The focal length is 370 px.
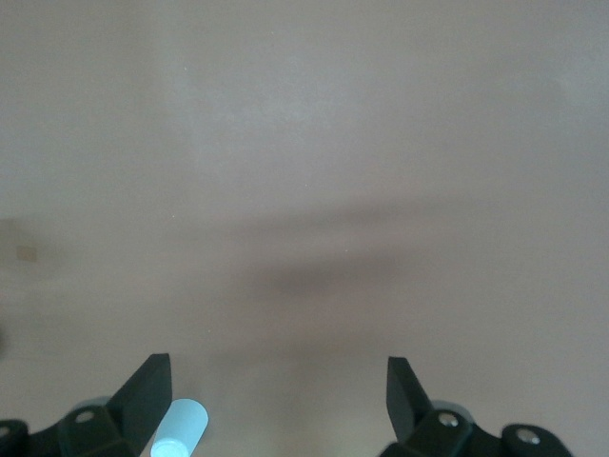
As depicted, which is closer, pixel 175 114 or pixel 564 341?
pixel 175 114

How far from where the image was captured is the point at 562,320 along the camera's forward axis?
0.600m

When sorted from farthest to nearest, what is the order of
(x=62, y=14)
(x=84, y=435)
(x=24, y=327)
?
(x=24, y=327) > (x=62, y=14) > (x=84, y=435)

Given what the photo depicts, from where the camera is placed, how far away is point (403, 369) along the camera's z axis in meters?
0.133

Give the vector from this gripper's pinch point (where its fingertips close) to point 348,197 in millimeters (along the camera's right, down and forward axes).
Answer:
(73, -108, 389)

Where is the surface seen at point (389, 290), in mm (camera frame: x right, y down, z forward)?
(131, 96, 583)

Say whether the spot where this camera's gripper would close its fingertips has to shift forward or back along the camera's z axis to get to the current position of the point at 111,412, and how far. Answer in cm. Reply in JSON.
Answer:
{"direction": "back", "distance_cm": 4.9}

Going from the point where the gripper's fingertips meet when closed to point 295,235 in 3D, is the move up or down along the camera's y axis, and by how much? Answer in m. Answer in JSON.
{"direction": "up", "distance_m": 0.051}

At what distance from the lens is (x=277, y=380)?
61.1 cm

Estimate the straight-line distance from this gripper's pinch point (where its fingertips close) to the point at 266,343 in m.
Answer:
0.454

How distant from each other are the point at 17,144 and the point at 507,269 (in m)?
0.763

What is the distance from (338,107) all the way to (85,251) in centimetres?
44.0

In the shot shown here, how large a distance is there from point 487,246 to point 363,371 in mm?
285

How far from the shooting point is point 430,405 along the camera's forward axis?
0.118m

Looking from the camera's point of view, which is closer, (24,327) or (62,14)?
(62,14)

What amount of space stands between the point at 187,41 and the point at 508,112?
46.9cm

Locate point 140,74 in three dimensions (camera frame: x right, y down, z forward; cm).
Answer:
(-23.4, -21.8, 51.4)

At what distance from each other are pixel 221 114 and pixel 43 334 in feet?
1.489

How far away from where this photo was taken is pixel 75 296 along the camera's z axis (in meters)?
0.576

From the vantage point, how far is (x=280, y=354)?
1.973 ft

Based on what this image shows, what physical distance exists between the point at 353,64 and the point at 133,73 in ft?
1.015

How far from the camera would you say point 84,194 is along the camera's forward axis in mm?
545

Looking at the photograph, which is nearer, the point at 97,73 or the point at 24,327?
the point at 97,73

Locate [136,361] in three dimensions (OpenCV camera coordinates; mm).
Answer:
(-279, 215, 600)

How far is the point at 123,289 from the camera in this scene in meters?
0.575

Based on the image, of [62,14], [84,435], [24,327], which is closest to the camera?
[84,435]

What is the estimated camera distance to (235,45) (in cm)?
50.9
